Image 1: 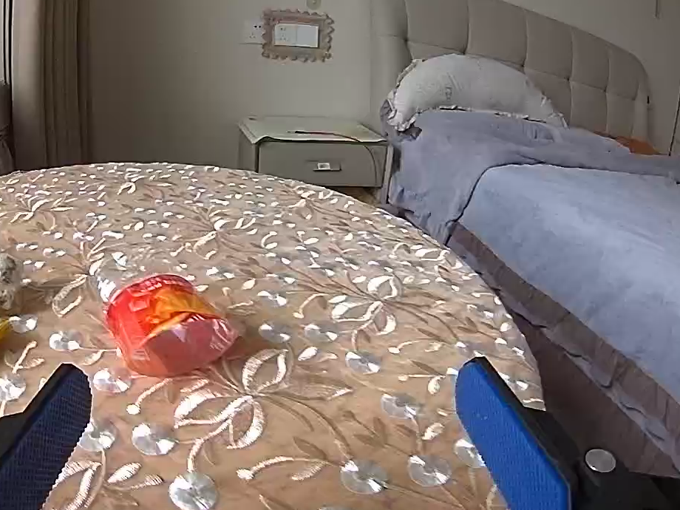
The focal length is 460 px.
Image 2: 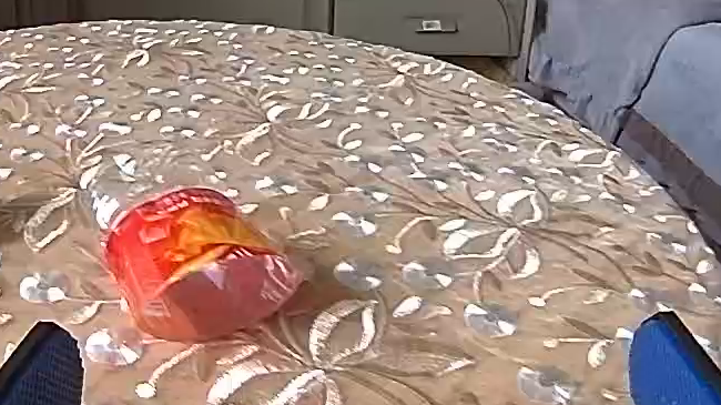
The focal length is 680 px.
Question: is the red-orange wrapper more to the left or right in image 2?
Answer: Left.

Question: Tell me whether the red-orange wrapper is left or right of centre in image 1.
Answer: Left.

